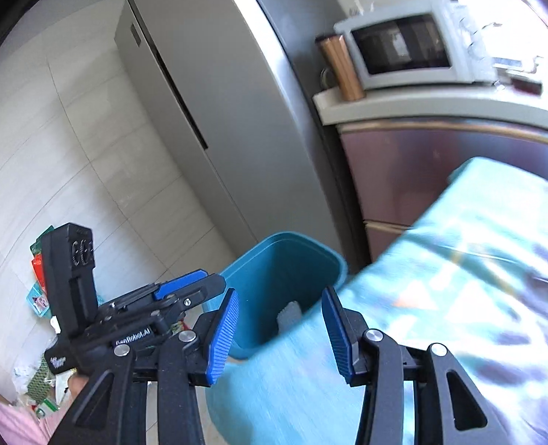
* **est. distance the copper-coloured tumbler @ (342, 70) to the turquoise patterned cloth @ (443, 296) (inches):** 23
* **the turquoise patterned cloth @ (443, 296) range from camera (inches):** 5
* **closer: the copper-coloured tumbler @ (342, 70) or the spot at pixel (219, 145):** copper-coloured tumbler @ (342, 70)
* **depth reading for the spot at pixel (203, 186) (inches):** 45
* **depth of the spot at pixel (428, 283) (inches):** 6
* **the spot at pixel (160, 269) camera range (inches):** 47
